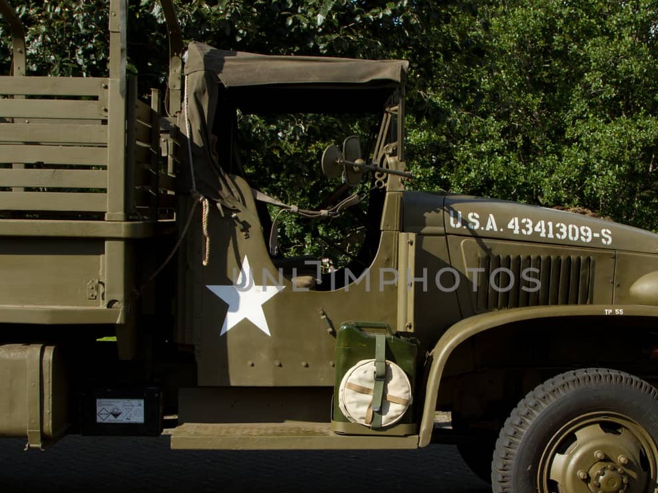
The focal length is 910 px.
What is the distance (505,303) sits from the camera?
4.98m

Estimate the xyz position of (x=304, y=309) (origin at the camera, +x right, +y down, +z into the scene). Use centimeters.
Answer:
(-12, 32, 465)

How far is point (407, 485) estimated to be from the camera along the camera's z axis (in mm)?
6190

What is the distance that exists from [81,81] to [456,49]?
589 centimetres

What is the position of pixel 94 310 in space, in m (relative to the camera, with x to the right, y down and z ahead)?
(-1.08, 0.30, 4.27)

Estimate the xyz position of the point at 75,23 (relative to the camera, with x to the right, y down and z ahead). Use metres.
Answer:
(-2.09, -1.84, 7.76)

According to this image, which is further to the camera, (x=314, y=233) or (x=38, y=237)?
(x=314, y=233)

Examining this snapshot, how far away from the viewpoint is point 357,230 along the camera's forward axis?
216 inches

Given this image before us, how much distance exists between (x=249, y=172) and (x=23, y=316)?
335cm

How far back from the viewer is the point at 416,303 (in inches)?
189

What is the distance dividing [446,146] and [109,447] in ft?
28.4

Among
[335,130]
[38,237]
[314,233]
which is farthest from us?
[335,130]

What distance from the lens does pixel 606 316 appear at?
178 inches

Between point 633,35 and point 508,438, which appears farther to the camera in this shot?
point 633,35

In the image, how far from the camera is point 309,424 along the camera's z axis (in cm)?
473

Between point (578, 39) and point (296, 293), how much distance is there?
12.9 meters

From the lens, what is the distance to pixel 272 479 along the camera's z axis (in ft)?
20.8

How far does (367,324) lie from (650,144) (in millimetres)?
11554

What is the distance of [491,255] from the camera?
492cm

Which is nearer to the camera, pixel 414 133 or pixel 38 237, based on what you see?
pixel 38 237

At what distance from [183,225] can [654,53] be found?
14088 millimetres

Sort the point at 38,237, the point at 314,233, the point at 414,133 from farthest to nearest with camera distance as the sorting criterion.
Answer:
1. the point at 414,133
2. the point at 314,233
3. the point at 38,237

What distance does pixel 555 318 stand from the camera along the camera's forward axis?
474 centimetres
